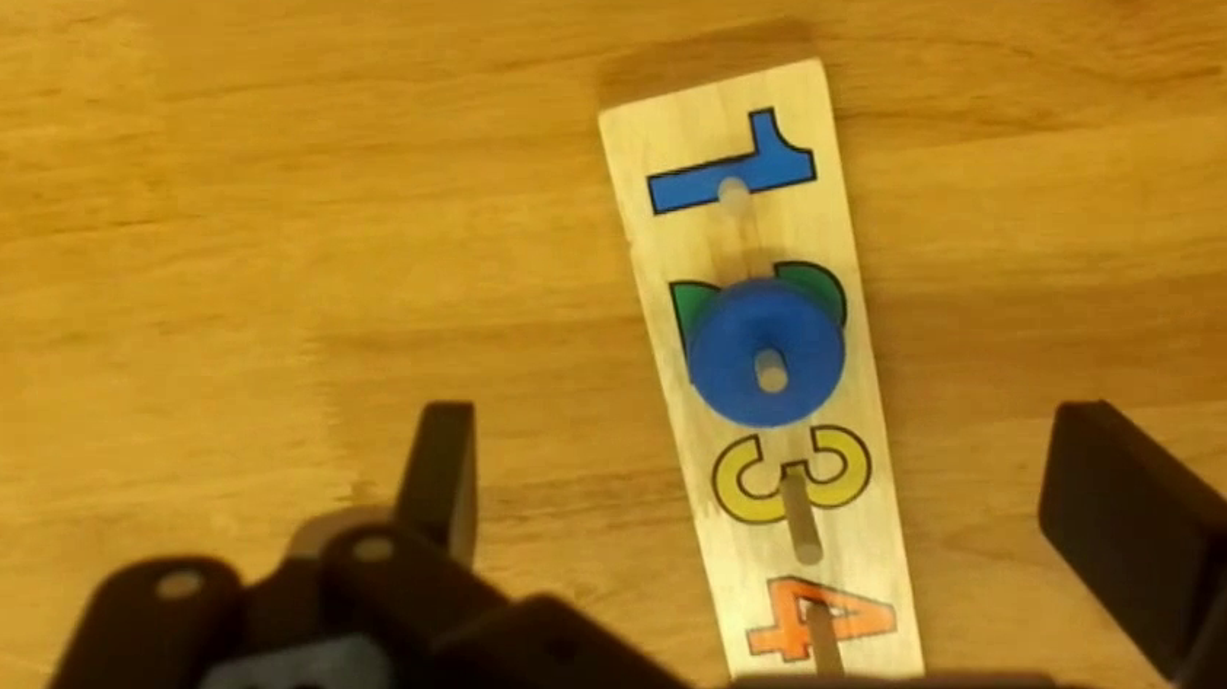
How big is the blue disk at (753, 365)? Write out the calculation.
Physical size ≈ 3.7 cm
Edges: (712, 407), (819, 300)
Size in pixels = √((819 - 712)² + (407 - 300)²) = 151 px
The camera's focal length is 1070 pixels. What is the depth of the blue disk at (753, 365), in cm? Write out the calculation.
Depth = focal length × physical size / size in pixels = 1070 × 3.7 / 151 = 26.2 cm
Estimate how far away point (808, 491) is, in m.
0.288
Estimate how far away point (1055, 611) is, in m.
0.303
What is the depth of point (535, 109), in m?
0.262
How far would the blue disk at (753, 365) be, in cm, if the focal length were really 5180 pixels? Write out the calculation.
Depth = focal length × physical size / size in pixels = 5180 × 3.7 / 151 = 126.9 cm
